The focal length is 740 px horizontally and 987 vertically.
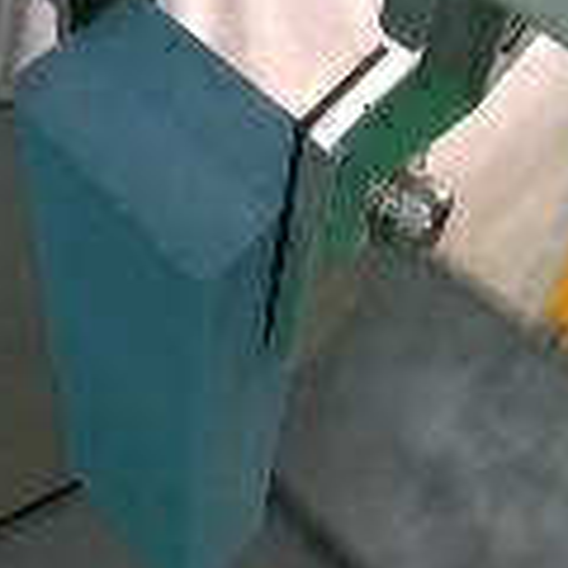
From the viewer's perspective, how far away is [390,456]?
605mm

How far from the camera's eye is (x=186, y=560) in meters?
0.16

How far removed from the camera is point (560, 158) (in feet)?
2.29

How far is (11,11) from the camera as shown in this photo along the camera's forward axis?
1.00m

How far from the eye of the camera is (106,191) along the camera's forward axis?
11.6 cm

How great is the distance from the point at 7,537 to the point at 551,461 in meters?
0.40

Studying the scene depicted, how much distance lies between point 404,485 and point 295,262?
0.50 m

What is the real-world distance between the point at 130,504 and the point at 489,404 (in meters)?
0.49

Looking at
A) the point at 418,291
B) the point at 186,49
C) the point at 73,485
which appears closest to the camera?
the point at 186,49

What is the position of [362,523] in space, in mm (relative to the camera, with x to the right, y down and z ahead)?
(60, 140, 588)

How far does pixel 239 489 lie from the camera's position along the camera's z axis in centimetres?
16.3

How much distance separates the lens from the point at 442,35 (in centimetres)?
9.8

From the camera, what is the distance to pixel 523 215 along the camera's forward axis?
71.7cm

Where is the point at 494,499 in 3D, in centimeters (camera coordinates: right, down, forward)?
(15.6, 12.3, 58.5)

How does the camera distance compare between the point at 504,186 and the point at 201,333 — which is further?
the point at 504,186

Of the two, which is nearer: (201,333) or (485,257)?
(201,333)

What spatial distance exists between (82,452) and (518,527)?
18.53 inches

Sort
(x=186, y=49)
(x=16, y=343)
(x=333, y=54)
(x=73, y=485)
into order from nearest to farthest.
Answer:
(x=186, y=49) → (x=16, y=343) → (x=73, y=485) → (x=333, y=54)

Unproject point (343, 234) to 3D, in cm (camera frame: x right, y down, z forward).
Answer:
(0.8, -0.5, 11.2)

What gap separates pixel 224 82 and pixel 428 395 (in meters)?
0.52

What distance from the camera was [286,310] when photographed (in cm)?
12.3

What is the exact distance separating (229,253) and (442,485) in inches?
20.15

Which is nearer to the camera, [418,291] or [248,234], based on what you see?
[248,234]
